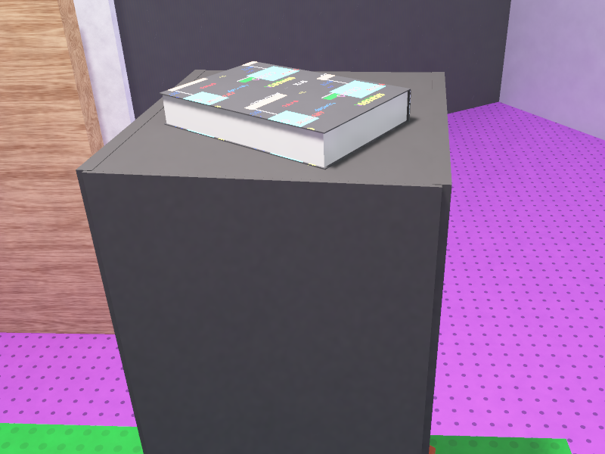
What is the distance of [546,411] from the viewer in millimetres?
2002

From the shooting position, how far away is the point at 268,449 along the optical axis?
0.611 metres

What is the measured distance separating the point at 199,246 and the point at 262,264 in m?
0.054

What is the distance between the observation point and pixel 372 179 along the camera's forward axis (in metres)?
0.457

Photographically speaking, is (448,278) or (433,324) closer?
(433,324)

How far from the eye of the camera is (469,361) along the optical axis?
2.220m

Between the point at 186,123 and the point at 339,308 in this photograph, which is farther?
the point at 186,123

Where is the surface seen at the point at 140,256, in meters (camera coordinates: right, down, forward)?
(-0.136, 0.025, 0.521)

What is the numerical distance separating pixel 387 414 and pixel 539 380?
176.5cm

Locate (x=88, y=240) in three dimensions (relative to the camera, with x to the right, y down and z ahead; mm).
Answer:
(-764, 47, 2219)

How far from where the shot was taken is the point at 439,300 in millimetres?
493

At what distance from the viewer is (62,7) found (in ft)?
6.057

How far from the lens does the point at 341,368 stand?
543 millimetres

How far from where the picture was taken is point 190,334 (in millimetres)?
555

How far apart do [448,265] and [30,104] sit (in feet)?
5.892

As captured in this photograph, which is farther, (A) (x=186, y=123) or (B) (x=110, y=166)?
(A) (x=186, y=123)

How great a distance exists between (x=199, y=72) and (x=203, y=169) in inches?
11.26

